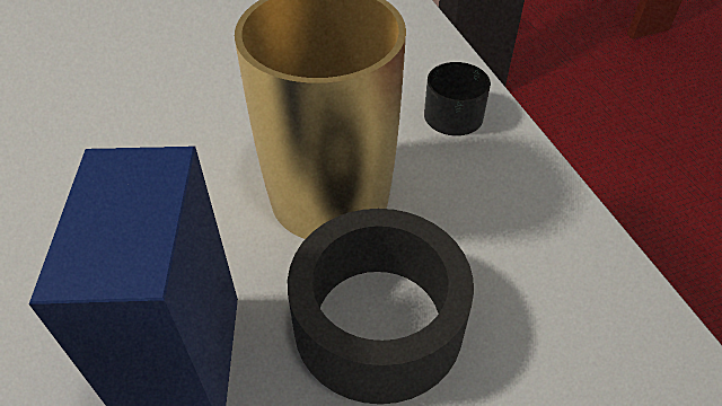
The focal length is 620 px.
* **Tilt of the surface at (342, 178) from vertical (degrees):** 2
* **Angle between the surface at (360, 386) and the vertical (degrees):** 0
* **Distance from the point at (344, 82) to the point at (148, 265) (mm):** 135
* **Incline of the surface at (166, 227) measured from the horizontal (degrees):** 0
